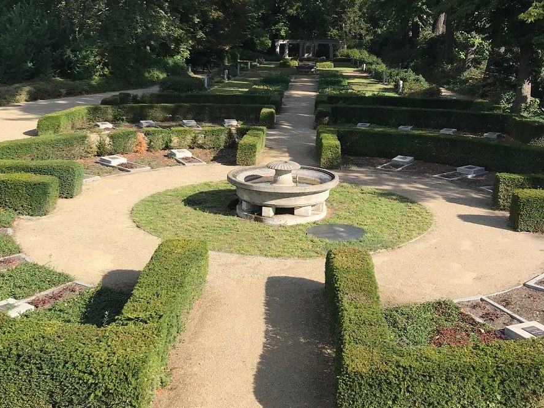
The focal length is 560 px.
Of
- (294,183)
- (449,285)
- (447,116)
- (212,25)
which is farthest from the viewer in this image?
(212,25)

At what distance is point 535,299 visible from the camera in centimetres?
920

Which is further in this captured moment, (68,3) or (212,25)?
(212,25)

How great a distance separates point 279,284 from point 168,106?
18234 millimetres

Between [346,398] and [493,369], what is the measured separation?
1.64 meters

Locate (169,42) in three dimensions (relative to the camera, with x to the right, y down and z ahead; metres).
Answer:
(-8.53, -13.42, 46.69)

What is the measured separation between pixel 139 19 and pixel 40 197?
31.7 metres

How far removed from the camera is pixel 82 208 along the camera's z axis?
14088 mm

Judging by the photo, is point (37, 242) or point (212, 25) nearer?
point (37, 242)

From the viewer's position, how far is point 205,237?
1188 cm

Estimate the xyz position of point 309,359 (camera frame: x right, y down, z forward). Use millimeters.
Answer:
(501, 2085, 7508)

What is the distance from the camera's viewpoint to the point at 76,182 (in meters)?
14.9

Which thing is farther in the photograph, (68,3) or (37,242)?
(68,3)

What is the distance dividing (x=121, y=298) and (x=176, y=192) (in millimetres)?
6774

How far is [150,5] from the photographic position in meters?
42.9

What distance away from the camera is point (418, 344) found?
7.65 metres

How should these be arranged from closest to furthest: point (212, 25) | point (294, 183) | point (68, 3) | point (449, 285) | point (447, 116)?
point (449, 285), point (294, 183), point (447, 116), point (68, 3), point (212, 25)

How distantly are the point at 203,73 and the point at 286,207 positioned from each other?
42.0 m

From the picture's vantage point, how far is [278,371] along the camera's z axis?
7.24 metres

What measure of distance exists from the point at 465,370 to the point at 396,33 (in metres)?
61.8

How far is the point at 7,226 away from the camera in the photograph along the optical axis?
40.4 ft

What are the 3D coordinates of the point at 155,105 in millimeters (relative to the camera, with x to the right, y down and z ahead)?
(-5438, -4611, 26321)

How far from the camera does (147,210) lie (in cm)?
1377
